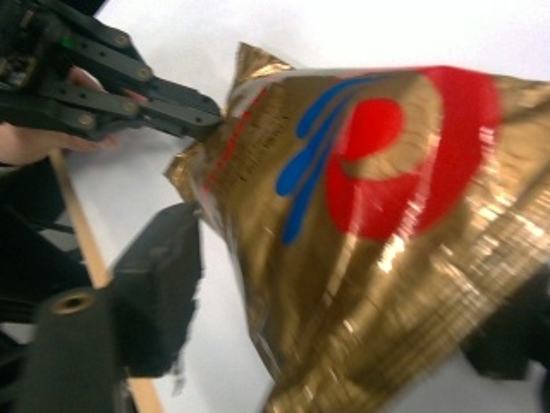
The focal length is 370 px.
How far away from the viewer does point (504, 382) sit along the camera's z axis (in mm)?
110

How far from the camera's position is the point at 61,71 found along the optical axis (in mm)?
203

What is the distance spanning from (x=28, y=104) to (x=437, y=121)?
19.3 cm

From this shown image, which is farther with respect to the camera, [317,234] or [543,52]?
[543,52]

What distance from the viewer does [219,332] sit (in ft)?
0.566

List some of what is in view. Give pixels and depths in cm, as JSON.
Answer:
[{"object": "bag", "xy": [396, 214], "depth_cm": 6.6}]

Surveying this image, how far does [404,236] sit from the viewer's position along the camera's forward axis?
0.210 ft

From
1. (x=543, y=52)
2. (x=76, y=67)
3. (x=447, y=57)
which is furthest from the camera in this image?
(x=76, y=67)

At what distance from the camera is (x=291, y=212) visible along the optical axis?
0.293 feet

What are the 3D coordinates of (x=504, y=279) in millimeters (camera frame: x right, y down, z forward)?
(35, 11, 56)

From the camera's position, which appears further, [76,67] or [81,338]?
[76,67]

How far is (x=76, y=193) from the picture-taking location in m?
0.280

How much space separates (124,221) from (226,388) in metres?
0.127

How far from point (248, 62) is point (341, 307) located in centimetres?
15.9

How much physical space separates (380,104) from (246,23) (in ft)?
0.624

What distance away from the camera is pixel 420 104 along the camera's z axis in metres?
0.071

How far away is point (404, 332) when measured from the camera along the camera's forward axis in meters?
0.060

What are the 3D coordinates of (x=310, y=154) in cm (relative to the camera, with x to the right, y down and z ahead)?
(0.9, -1.3, 9.1)
